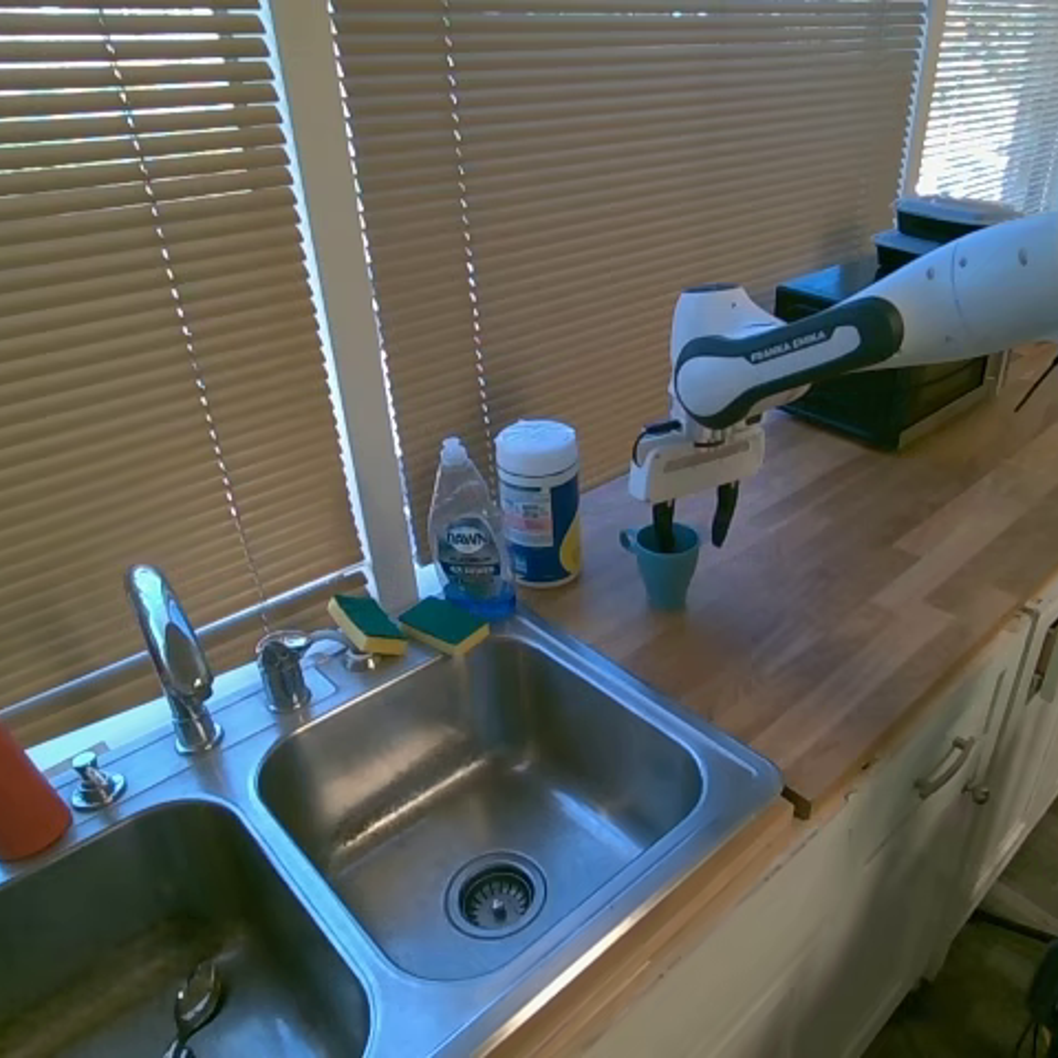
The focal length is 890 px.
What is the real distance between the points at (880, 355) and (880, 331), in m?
0.02
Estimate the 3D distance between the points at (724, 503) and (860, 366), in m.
0.37
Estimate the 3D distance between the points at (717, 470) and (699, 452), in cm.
4.1
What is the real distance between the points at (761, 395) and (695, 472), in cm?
22.7
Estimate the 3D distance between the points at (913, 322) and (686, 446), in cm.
34.2
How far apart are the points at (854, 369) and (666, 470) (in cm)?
30.1
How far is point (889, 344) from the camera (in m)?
0.81
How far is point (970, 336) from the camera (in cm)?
79.0
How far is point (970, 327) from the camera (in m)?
0.79
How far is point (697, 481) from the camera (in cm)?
111.3
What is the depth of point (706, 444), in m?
1.08
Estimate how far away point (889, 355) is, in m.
0.82
